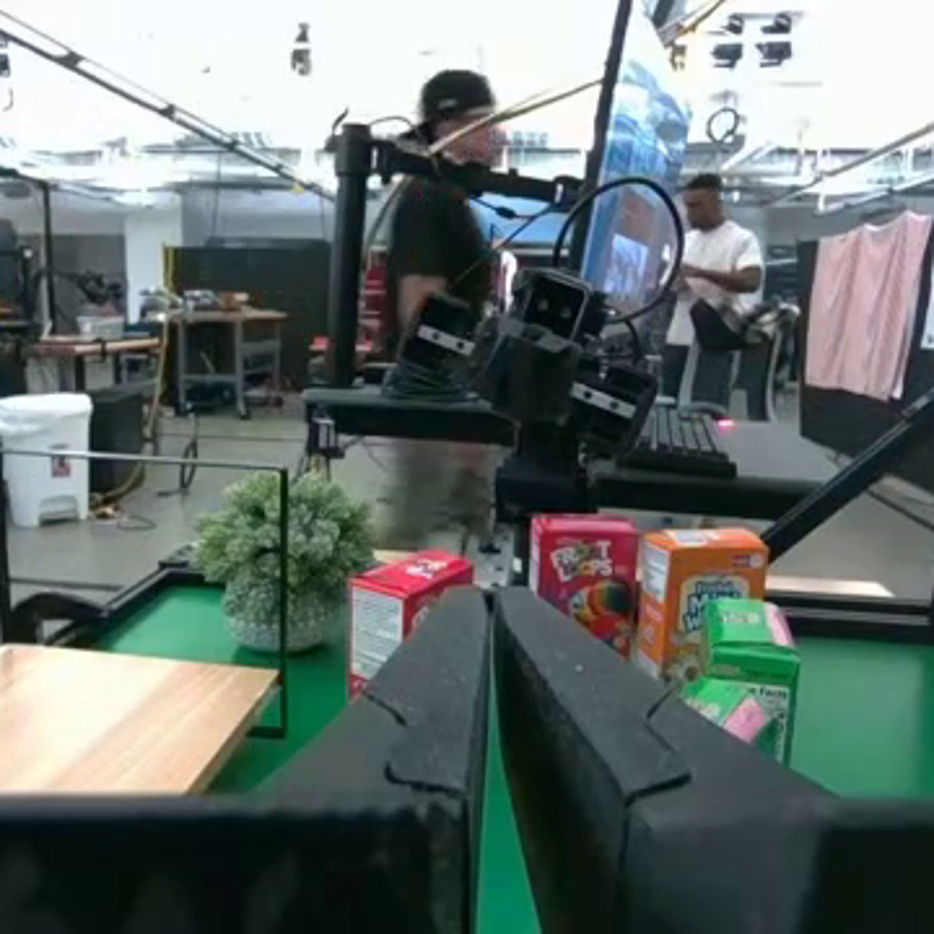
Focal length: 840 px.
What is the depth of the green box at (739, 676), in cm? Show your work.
Physical size ≈ 4.2 cm
Edge pixels: (704, 673), (796, 683)
Size in pixels = √((796 - 704)² + (683 - 673)²) = 93 px
Depth = focal length × physical size / size in pixels = 840 × 4.2 / 93 = 37.9 cm
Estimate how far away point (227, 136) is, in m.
5.01
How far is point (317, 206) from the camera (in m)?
5.21
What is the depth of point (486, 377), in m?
0.56
